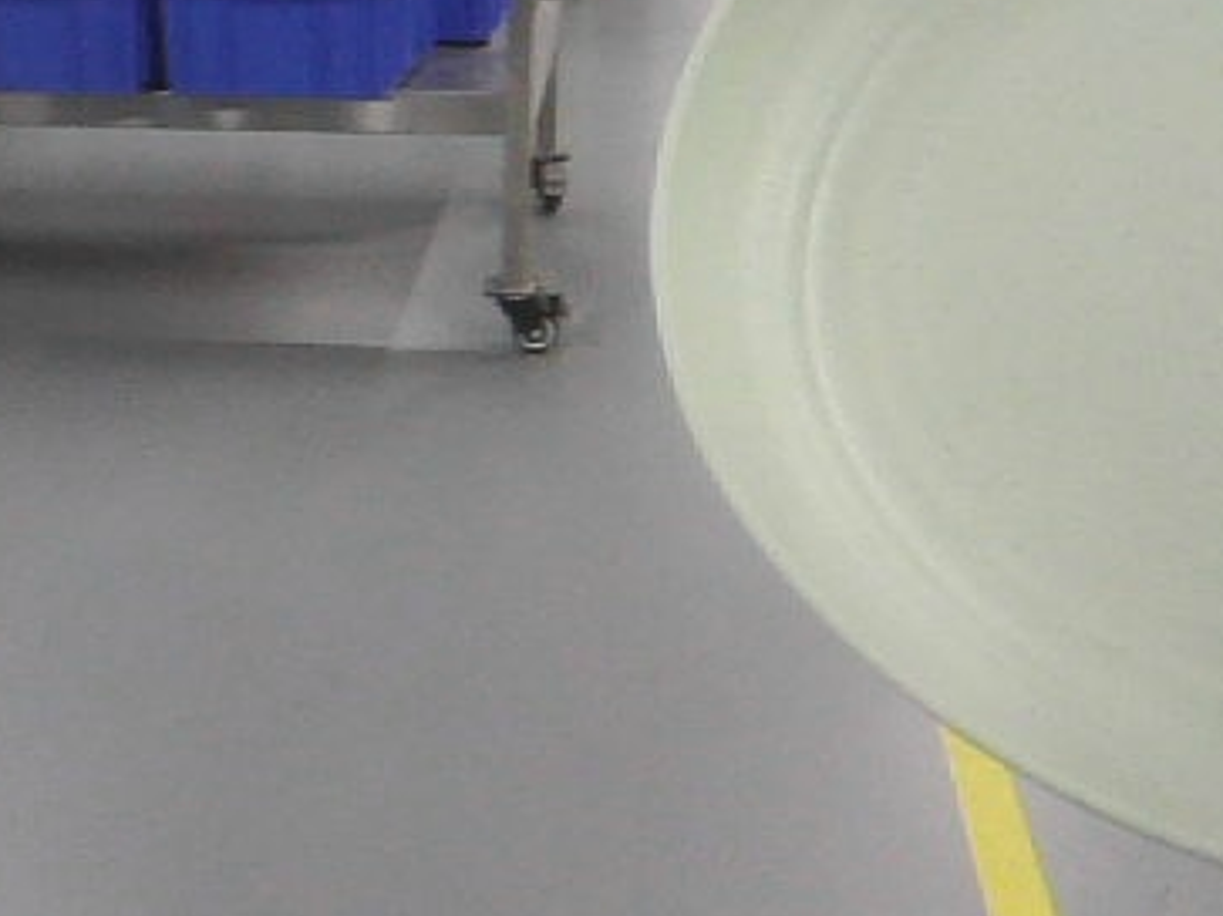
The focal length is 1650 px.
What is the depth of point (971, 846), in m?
1.484
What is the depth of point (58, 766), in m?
1.645
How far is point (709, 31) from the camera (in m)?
0.295
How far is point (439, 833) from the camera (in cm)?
153.1
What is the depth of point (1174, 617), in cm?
24.1
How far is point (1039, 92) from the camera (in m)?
0.297
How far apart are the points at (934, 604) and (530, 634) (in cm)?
159.9
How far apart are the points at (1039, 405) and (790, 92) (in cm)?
7.6
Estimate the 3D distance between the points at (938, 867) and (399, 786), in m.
0.491
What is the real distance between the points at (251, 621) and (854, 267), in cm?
164.1
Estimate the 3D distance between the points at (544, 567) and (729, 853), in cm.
55.9
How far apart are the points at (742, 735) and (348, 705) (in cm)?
40.3
